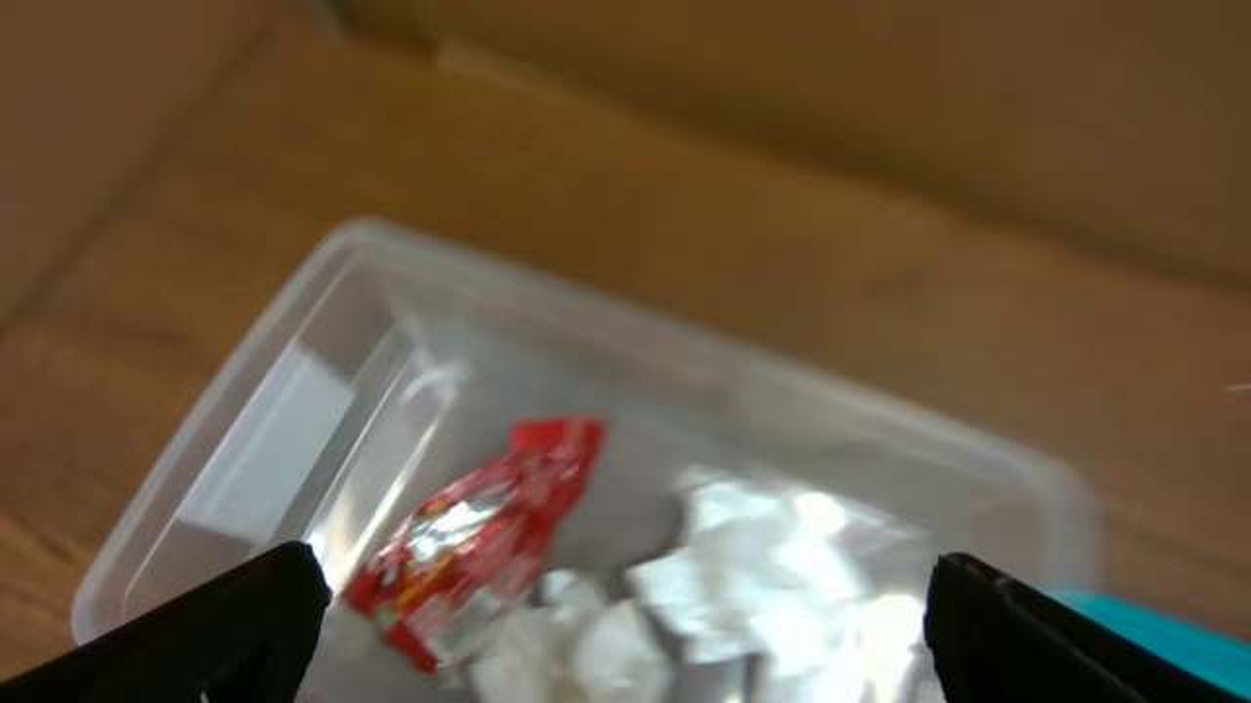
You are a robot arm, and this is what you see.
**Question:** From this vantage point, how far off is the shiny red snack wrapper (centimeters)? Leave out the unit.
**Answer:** 29.0

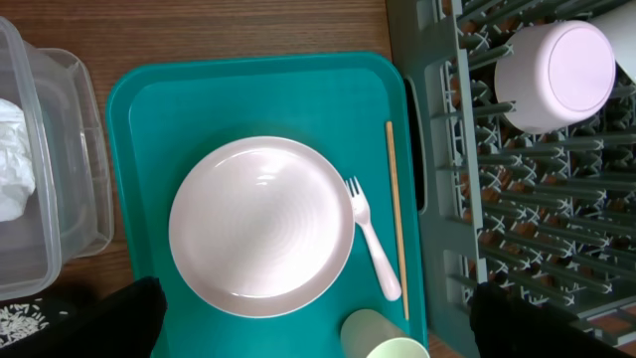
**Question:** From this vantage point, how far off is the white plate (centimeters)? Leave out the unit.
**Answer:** 34.4

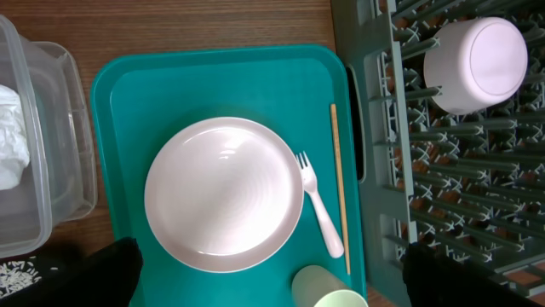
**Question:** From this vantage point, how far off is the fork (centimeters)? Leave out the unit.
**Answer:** 37.7

